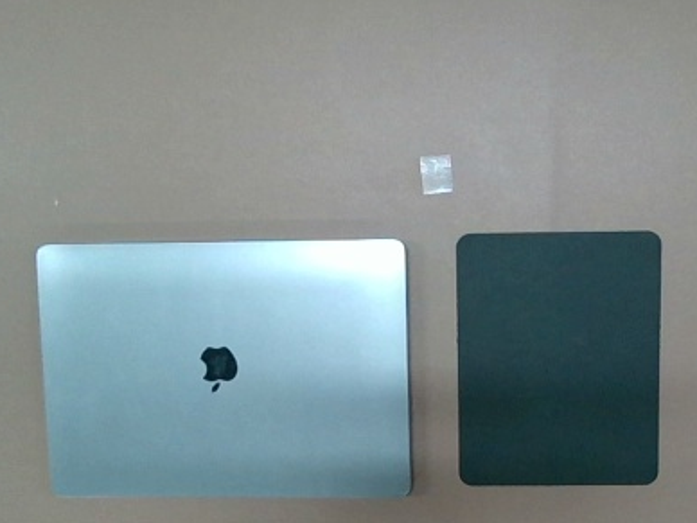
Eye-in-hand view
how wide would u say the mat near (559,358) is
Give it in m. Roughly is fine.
0.16 metres.
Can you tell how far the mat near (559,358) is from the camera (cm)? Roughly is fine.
57 centimetres.
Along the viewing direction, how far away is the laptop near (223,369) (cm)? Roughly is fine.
57 centimetres.
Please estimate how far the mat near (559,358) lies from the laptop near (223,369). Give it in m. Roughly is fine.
0.27 metres.
